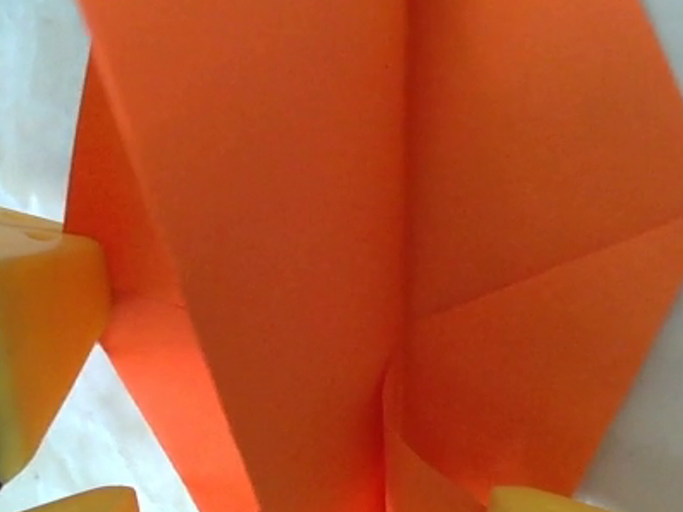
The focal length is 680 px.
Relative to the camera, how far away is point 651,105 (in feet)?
0.302

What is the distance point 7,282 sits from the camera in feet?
0.287

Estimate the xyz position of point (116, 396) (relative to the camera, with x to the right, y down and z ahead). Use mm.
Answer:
(-59, 36, 173)

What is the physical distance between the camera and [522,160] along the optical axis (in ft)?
0.329

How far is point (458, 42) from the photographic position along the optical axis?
10.2 centimetres

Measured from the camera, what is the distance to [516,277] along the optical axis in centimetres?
10.4

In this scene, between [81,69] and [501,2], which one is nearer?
[501,2]

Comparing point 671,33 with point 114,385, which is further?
point 114,385

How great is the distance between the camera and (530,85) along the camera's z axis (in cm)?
9.8

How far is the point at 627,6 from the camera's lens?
9.2cm

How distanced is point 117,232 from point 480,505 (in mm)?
75

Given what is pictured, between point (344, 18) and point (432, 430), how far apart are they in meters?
0.067

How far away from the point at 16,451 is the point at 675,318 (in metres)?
0.092

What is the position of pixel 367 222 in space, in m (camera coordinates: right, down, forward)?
(0.004, -0.005, 0.102)

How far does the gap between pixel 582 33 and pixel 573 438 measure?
5.9cm

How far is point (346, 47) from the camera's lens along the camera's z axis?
9.3 centimetres

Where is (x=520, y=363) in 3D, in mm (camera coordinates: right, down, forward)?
(27, 17, 105)

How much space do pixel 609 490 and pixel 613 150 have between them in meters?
0.051

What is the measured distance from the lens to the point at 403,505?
11.6cm

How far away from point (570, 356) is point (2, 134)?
0.170 meters

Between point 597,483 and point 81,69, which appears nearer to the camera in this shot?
point 597,483
